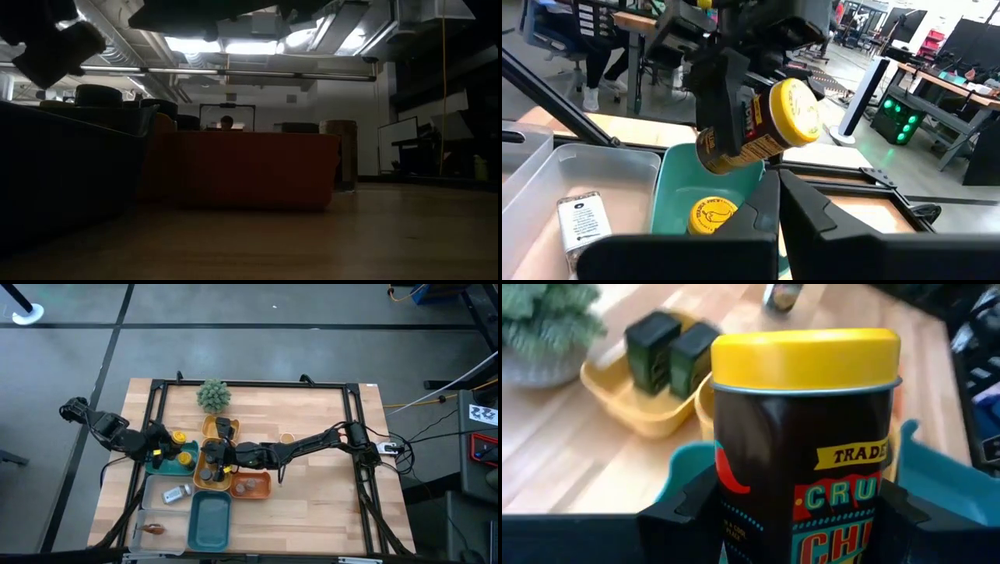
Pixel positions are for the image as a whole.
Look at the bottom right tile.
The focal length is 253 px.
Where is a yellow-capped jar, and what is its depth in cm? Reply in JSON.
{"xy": [808, 439], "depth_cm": 6.0}
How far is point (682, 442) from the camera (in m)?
0.287
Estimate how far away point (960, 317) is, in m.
0.630
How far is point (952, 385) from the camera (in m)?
0.515
